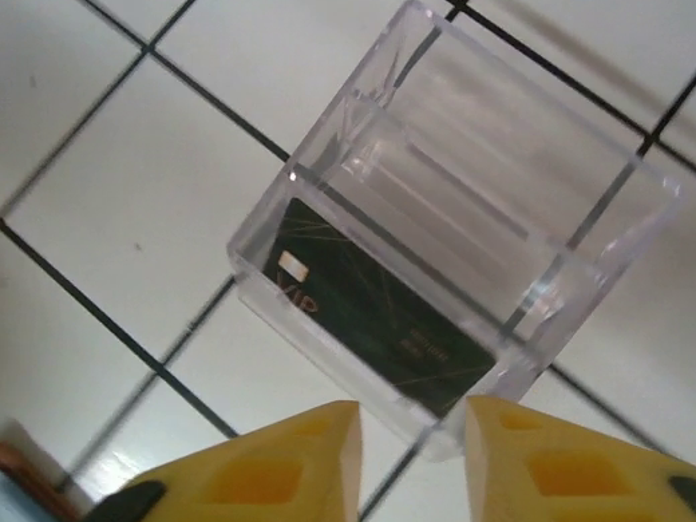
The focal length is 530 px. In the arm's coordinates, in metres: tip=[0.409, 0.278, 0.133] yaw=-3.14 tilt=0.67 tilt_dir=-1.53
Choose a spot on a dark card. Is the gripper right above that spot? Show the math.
Dark card: at (376, 333)
Where the gripper would land: (418, 387)
Offset right in the picture: about -0.014 m
Offset up in the picture: about 0.018 m
Picture right, in the arm's axes = (cos(yaw), sin(yaw)) = (cos(-3.14), sin(-3.14)) = (-1.000, -0.002)
Picture up, in the arm's axes = (-sin(yaw), cos(yaw)) = (0.002, -1.000)
Move = offset right * picture right + offset up * picture up = -0.014 * (-1.000, -0.002) + 0.018 * (0.002, -1.000) = (0.014, -0.018) m
Target = tip + move = (0.409, 0.278) + (0.014, -0.018) = (0.423, 0.260) m
Length of the move = sqrt(0.014^2 + (-0.018)^2) = 0.023 m
Lined up (within 0.02 m)? 0.023 >= 0.02, so no
